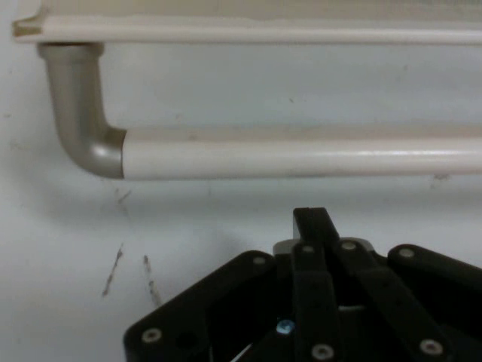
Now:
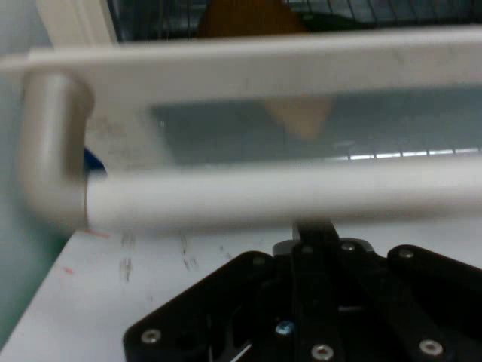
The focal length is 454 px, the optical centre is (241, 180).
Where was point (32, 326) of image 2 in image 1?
out of view
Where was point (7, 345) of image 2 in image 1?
out of view
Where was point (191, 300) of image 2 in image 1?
on the gripper
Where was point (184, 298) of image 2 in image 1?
on the gripper
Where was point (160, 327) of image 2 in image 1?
on the gripper
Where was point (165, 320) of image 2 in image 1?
on the gripper
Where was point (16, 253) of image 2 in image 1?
out of view
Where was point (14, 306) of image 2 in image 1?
out of view
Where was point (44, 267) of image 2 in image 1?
out of view
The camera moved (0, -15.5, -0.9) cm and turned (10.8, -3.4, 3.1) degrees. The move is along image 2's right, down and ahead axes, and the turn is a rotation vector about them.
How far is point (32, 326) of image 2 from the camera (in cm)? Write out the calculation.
Match in image 1: out of view, so can't triangulate
Depth by eye ~ 35.9 cm
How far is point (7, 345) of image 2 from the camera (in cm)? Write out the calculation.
Match in image 1: out of view, so can't triangulate
Depth by eye ~ 35.0 cm
